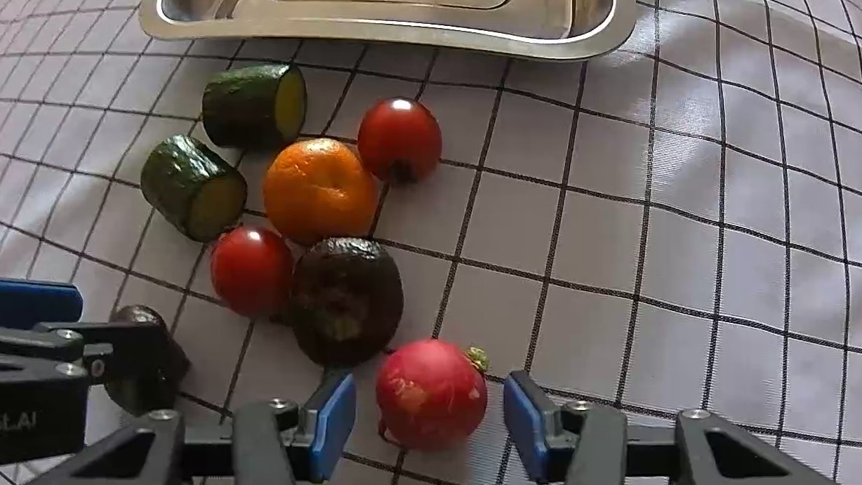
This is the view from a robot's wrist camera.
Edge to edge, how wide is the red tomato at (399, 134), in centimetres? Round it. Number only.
3

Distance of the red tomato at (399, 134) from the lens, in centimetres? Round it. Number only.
19

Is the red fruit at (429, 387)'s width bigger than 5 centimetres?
nope

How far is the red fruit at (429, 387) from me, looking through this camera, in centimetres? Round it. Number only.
15

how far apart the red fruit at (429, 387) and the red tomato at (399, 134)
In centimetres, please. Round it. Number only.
9

